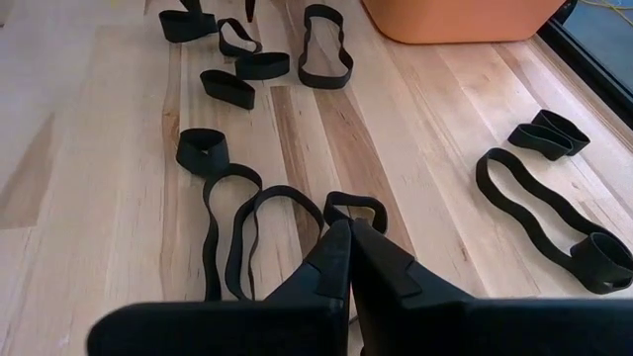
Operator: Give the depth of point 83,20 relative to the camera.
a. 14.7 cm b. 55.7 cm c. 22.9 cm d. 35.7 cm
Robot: d.
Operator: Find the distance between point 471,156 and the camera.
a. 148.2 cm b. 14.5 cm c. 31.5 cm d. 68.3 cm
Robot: c.
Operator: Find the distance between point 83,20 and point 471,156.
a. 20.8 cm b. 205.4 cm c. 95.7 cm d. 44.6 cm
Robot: d.
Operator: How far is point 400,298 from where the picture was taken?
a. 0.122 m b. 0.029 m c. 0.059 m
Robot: c.
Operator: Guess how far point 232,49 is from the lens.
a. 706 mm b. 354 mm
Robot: b.
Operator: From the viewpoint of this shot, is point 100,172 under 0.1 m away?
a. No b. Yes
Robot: a.
